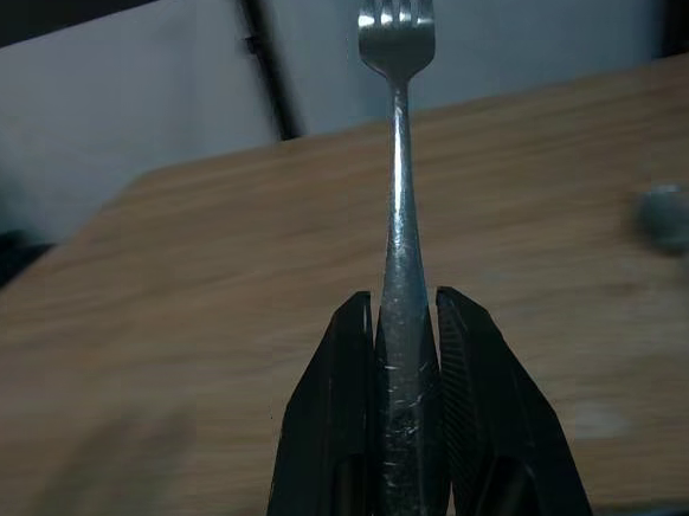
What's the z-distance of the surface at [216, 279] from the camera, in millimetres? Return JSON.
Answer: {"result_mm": 379}
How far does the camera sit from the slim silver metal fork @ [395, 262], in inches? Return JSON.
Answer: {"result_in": 4.1}
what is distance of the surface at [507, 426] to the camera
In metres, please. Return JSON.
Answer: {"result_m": 0.068}
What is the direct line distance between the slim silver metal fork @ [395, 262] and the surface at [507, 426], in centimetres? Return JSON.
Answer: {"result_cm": 4.5}
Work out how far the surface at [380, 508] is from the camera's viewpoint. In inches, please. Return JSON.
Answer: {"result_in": 3.0}
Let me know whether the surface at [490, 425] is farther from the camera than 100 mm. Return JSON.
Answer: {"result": false}
